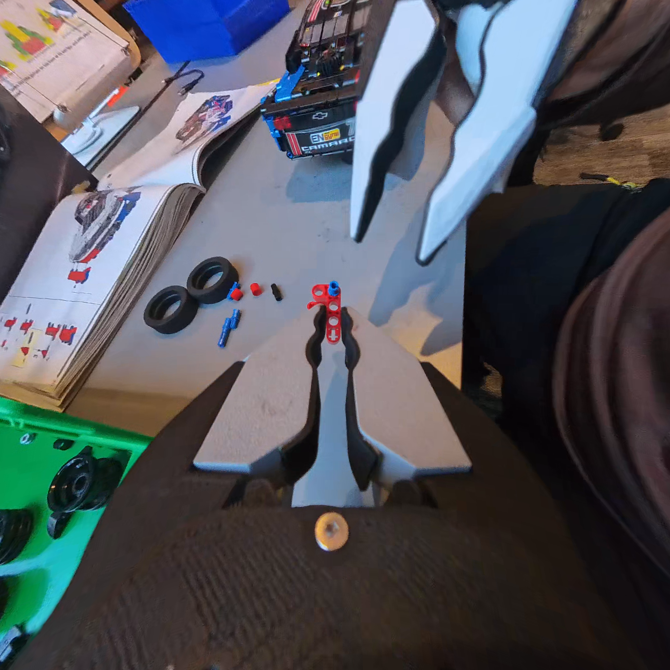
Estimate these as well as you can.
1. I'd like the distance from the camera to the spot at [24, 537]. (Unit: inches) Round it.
Roughly 7 in.
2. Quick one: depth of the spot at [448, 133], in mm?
About 264 mm from the camera.
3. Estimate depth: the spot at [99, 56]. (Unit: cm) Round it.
Around 47 cm.
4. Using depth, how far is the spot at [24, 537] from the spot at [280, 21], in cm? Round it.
approx 89 cm
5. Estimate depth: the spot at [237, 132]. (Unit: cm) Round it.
I'd estimate 39 cm.
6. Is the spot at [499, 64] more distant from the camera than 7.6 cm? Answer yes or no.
yes
